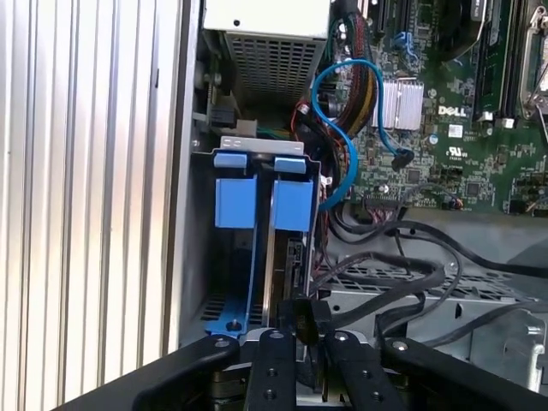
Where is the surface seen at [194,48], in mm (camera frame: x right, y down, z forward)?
(-39, -79, 165)

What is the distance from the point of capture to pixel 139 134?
1.094 feet

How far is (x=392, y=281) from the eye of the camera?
27.2 cm

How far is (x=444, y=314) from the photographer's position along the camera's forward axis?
0.796 feet

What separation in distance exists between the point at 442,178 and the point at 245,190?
22.0 centimetres

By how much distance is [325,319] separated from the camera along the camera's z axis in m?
0.14

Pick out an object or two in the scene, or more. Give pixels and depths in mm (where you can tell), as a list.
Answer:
- looping blue cable (352, 156)
- small black plug (306, 316): 153 mm
- disk (291, 206): 181 mm
- black wire (377, 301)

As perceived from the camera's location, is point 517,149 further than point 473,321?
Yes

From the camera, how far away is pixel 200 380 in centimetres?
9.9

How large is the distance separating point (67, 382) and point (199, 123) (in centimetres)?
32.9

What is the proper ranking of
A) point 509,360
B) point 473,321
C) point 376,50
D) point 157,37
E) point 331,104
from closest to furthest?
point 509,360 < point 473,321 < point 331,104 < point 376,50 < point 157,37

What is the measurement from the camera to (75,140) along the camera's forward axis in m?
0.33

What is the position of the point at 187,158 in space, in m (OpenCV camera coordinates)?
(-0.044, -0.026, 0.170)

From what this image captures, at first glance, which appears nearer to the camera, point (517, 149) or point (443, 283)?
point (443, 283)

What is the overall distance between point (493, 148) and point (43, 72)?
43.8cm

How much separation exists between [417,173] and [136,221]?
0.907ft

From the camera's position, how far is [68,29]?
32.4cm

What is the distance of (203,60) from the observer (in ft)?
0.62
